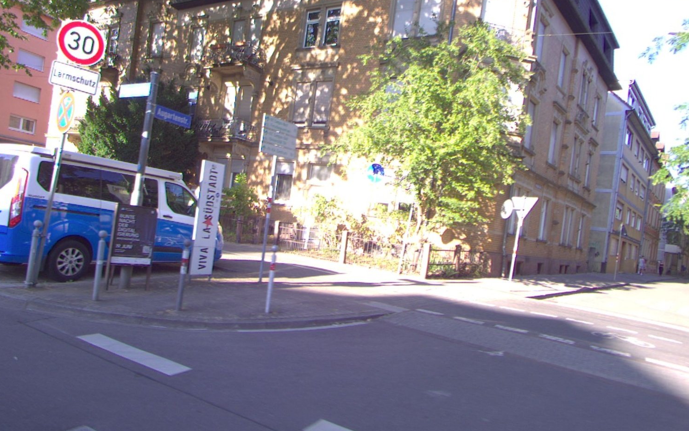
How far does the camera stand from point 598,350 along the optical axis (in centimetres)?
683

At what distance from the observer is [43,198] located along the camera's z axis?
707cm

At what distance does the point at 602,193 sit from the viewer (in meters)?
33.9

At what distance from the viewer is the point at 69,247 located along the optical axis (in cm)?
715

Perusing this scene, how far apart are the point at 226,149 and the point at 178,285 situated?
15872 millimetres

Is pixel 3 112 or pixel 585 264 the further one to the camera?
pixel 3 112

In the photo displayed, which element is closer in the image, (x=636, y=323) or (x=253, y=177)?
(x=636, y=323)

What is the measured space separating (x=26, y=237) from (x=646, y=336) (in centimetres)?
1089

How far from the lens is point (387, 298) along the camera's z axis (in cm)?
964

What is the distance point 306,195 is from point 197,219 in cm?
1102

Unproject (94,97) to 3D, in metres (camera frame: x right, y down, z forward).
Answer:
(-3.61, -1.64, 6.59)

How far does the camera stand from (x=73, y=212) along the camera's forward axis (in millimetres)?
7458

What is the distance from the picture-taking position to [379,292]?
10461 millimetres

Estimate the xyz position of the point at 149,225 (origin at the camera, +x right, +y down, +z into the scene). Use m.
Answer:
(-3.06, 0.16, 7.14)

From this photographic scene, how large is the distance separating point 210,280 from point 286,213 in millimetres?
12690

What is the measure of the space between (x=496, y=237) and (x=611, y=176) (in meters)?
21.4

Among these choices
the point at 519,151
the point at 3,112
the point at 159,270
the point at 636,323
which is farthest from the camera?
the point at 3,112

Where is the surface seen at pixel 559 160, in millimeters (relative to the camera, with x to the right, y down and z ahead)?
(10549, -2577, 22652)

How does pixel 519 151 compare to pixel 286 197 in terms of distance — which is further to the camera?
pixel 286 197

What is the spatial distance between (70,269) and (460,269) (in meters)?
12.3

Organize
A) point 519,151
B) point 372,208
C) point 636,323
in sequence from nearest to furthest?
1. point 636,323
2. point 519,151
3. point 372,208

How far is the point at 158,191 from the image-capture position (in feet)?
29.0

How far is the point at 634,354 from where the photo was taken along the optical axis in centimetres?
688
